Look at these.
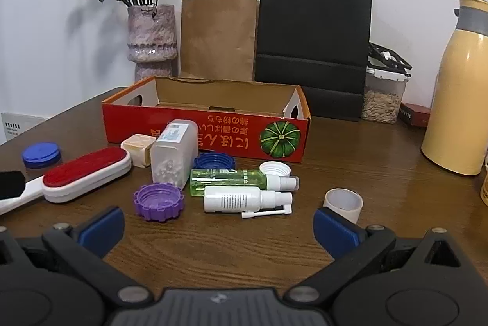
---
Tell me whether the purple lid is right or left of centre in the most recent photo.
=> left
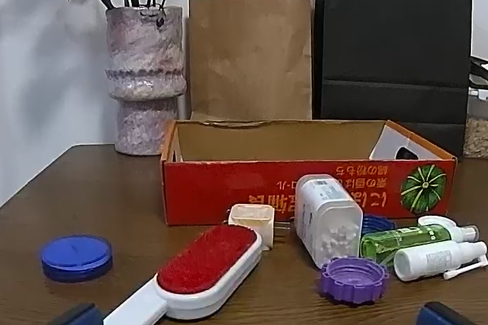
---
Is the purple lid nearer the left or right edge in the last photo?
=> right
